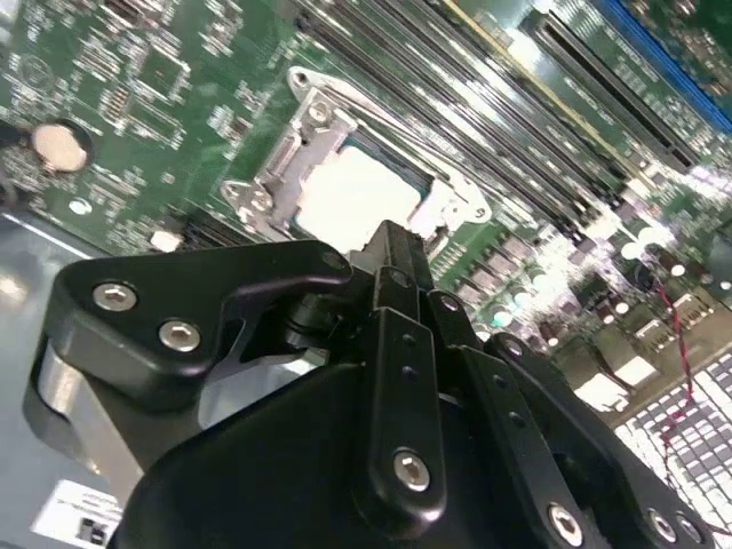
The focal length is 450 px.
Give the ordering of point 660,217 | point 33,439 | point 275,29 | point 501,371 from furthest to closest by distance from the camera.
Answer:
point 660,217 → point 275,29 → point 33,439 → point 501,371

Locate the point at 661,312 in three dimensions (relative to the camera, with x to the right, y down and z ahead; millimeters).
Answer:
(144, 20, 216)

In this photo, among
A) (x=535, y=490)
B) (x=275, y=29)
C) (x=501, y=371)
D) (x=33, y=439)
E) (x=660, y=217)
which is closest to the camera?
(x=535, y=490)

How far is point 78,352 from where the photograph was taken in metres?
0.07

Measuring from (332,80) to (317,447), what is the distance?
0.482 feet

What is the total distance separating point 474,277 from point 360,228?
0.197 ft

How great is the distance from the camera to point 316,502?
60 mm

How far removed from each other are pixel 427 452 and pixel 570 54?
0.528 feet

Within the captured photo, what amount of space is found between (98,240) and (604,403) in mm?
259

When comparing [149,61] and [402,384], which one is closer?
[402,384]

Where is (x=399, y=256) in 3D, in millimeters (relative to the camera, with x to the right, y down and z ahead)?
(11, -5, 139)

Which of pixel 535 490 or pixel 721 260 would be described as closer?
pixel 535 490

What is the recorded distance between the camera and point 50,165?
0.19m

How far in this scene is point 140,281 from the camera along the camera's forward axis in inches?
3.00

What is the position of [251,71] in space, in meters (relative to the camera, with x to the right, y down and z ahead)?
(-0.044, -0.078, 0.175)

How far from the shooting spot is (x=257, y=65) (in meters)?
0.17

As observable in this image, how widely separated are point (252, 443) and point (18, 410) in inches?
5.08

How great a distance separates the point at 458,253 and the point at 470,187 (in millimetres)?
34

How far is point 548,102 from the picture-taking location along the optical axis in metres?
0.18

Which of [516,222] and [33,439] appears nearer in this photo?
[33,439]

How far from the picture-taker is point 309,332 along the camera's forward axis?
0.11 m

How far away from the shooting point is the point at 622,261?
21.7 centimetres

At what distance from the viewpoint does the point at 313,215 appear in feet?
0.65
